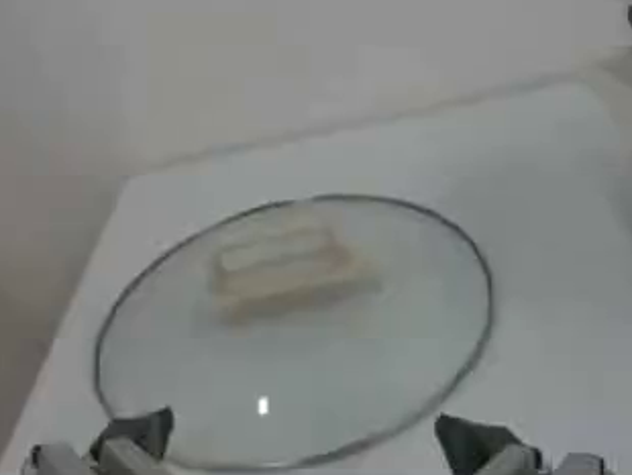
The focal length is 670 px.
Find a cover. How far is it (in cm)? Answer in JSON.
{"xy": [296, 323], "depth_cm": 46.6}
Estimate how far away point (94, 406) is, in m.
0.448
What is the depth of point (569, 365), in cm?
37.9
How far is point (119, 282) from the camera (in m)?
0.574
